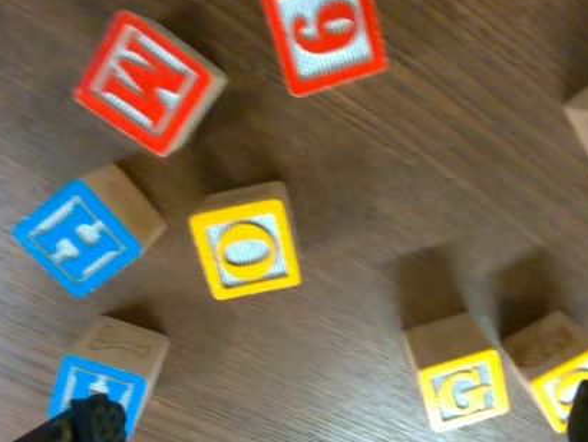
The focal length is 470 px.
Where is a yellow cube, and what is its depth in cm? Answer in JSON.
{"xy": [240, 223], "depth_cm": 14.9}
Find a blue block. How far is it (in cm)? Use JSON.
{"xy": [88, 379], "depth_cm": 16.5}
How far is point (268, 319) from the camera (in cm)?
19.5
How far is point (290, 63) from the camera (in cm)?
13.3
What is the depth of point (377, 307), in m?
0.196
